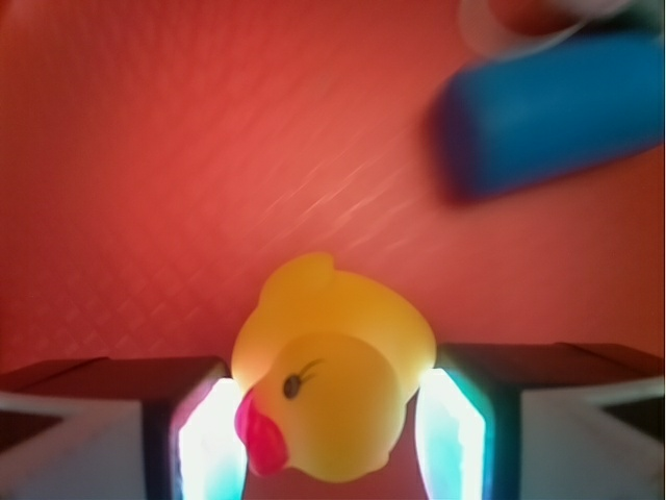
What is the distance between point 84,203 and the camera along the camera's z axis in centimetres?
11.3

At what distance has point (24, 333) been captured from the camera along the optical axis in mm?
115
